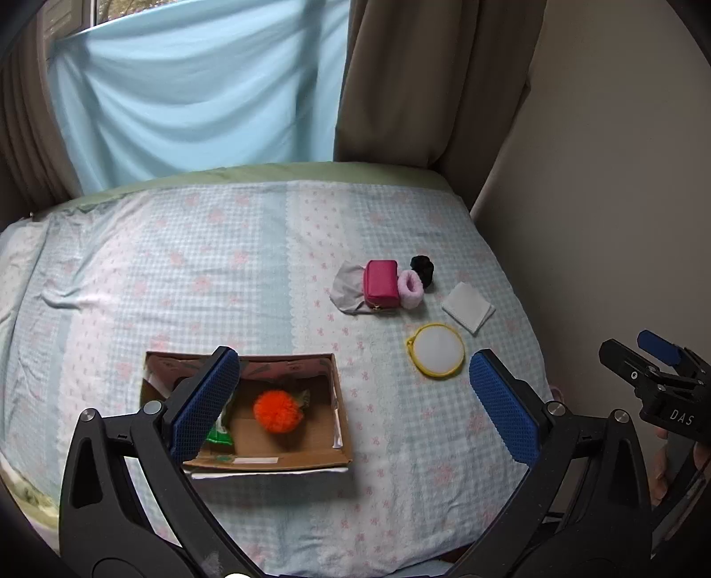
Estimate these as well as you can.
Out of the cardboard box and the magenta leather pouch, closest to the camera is the cardboard box.
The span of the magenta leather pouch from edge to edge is 6.8 cm.
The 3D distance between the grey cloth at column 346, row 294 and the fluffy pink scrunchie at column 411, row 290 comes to 13.3 cm.
